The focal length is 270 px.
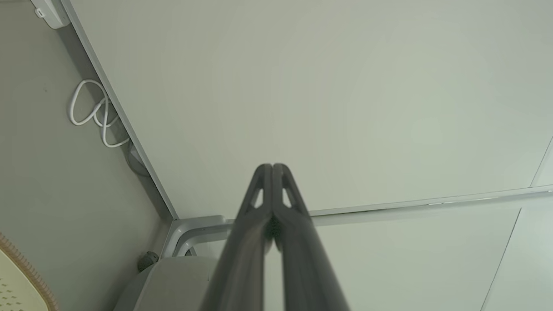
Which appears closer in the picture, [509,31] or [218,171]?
[509,31]

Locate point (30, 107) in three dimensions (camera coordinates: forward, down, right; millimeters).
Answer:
(547, -100, -510)

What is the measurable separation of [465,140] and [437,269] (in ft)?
1.873

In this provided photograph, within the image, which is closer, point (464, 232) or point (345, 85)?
point (345, 85)

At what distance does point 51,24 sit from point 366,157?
0.867 m

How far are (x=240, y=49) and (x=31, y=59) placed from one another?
17.73 inches

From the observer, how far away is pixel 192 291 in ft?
2.142

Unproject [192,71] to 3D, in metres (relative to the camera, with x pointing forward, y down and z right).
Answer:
(0.669, -0.209, -0.209)

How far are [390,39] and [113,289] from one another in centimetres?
93.8

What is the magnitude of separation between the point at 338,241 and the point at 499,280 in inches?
27.78

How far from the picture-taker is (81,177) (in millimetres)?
658

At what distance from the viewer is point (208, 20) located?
23.84 inches

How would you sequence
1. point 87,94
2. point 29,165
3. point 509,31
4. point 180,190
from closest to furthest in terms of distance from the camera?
point 29,165 < point 509,31 < point 87,94 < point 180,190

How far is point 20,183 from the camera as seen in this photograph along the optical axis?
50.8 cm

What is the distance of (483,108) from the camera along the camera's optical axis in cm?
69.3

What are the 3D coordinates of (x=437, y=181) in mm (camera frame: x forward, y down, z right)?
(823, 82, 498)

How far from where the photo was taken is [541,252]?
3.131 ft

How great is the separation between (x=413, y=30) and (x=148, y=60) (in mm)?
632

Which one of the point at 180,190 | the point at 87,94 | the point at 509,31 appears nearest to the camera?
the point at 509,31

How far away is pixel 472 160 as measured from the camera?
0.779m

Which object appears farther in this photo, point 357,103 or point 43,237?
point 357,103

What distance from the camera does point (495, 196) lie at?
83.8 cm

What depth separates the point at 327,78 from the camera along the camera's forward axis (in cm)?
66.7
